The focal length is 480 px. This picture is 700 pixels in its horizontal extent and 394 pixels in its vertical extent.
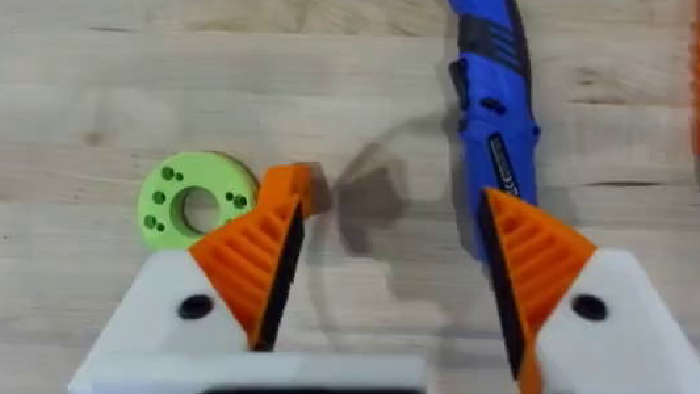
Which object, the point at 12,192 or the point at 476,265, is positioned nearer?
the point at 476,265

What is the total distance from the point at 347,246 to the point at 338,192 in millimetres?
42

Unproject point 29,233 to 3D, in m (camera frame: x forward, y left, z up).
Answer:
(0.396, 0.252, -0.028)

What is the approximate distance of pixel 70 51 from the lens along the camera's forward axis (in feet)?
1.25

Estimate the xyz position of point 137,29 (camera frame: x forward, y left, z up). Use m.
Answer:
(0.375, 0.163, 0.129)

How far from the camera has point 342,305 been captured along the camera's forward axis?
37.3cm

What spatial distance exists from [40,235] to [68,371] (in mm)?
110

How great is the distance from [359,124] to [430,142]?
5.5 centimetres

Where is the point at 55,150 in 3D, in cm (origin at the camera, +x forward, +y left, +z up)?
(38.8, 22.9, 3.7)

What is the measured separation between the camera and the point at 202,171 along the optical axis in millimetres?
356

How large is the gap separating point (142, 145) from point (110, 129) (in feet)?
0.09

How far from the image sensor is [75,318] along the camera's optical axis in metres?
0.40

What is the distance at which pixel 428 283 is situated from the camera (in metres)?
0.36

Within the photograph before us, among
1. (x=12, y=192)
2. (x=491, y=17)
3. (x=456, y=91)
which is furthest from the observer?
(x=12, y=192)

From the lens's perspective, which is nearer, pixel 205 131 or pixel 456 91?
pixel 456 91

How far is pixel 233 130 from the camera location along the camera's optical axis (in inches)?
14.65

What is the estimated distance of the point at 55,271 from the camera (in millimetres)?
396

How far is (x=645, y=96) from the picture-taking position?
1.107 feet

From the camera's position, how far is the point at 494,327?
0.36 meters

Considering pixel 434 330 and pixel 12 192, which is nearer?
pixel 434 330

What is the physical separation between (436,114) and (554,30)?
0.348 feet

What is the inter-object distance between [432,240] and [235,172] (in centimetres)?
15.4

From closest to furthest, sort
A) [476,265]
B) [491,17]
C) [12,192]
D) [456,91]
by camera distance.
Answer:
[491,17]
[456,91]
[476,265]
[12,192]
